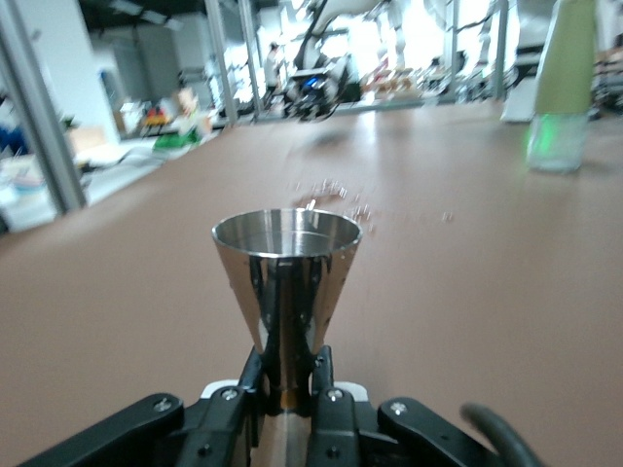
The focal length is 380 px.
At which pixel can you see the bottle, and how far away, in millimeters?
(562, 88), 525 millimeters

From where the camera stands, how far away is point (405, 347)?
0.247 metres

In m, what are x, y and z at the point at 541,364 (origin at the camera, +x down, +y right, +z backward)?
(0.075, 0.135, -0.221)

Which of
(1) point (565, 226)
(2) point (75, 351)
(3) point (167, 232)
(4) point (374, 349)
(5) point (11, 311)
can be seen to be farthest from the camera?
(3) point (167, 232)

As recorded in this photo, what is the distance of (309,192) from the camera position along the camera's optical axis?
0.613m

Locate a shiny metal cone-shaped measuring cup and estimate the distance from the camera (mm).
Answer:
(288,277), 106 mm

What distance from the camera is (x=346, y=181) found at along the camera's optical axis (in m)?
0.648

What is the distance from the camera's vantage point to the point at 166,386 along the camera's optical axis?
23.7 cm

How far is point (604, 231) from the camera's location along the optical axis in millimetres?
370

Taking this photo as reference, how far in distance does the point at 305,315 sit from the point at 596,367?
0.653ft

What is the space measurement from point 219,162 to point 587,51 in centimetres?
75.1

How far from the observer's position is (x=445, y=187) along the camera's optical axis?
55.8 centimetres

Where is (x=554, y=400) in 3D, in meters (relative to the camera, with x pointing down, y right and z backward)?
(0.086, 0.126, -0.197)

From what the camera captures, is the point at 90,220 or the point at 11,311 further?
the point at 90,220

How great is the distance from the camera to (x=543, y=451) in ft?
0.564

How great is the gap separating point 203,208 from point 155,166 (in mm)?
534

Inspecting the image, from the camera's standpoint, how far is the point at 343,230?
13.3 centimetres

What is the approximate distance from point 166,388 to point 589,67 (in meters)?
0.634

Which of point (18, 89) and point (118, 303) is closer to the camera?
point (118, 303)
